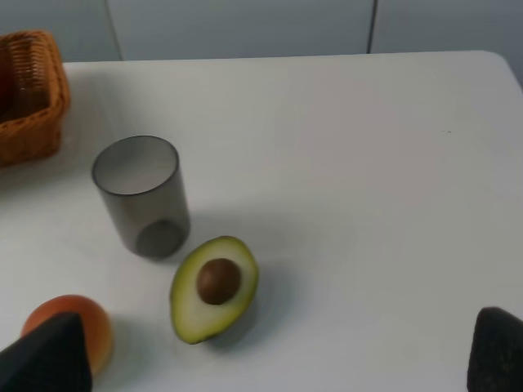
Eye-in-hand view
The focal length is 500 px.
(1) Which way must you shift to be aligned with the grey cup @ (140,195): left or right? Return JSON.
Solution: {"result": "left"}
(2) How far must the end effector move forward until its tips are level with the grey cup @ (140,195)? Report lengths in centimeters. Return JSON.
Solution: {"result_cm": 25.6}
